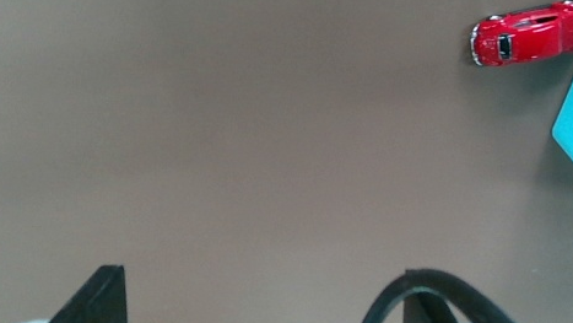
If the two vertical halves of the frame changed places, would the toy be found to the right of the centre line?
No.
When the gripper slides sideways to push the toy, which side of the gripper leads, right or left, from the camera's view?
Right.
